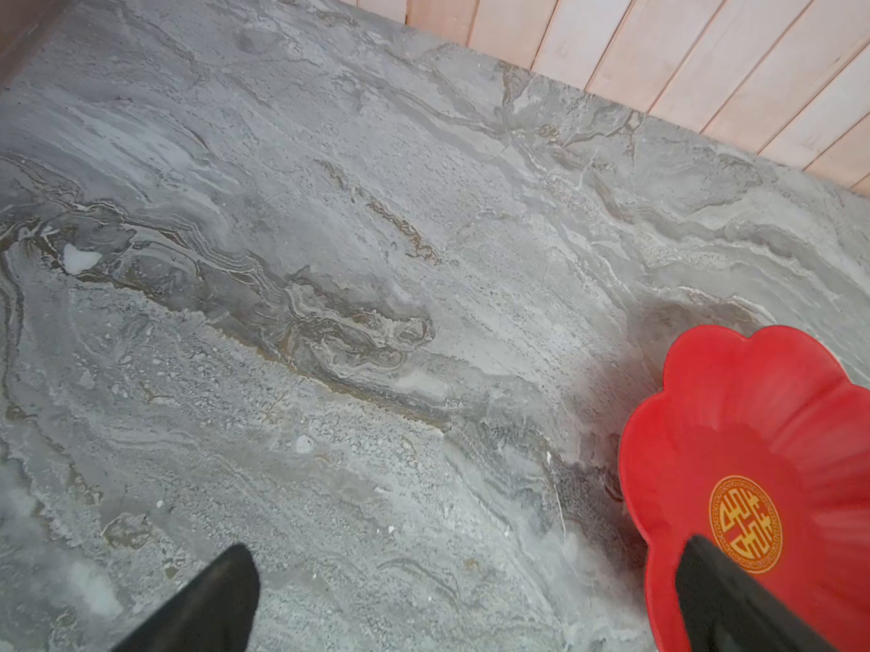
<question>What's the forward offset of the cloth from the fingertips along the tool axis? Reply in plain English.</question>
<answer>No cloth in view, so I can't say.</answer>
